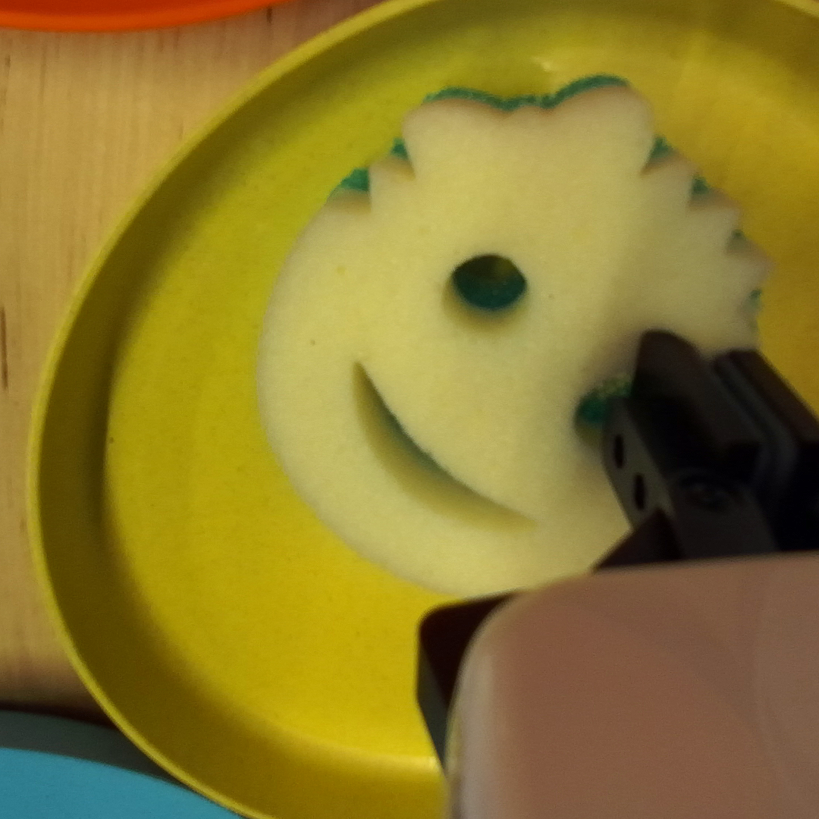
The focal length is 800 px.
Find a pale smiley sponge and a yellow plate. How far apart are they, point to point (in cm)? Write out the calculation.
Pale smiley sponge: at (494, 410), depth: about 15.5 cm
Yellow plate: at (175, 608), depth: about 22.5 cm
Offset across the image: about 9.6 cm
Depth offset = 22.5 - 15.5 = 7.0 cm
Distance = sqrt(offset across the image^2 + depth offset^2) = sqrt(9.6^2 + 7.0^2) = 11.9 cm
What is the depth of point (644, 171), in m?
0.140
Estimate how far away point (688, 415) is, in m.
0.129
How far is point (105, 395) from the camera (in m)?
0.190
